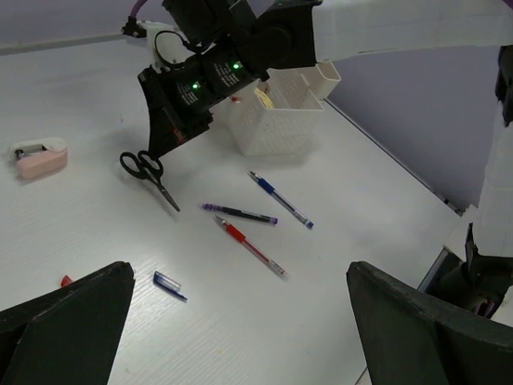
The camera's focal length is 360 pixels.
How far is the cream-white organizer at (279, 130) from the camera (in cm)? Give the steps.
Real size ≈ 16.4 cm
Opposite edges: (226, 120), (324, 106)
Size in pixels = sqrt((324 - 226)^2 + (120 - 106)^2) = 99 px
Depth = focal length * real size / size in pixels = 360 * 16.4 / 99 = 59.6 cm
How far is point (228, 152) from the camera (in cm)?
60.5
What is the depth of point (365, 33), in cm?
34.1
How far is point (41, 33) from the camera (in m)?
0.616
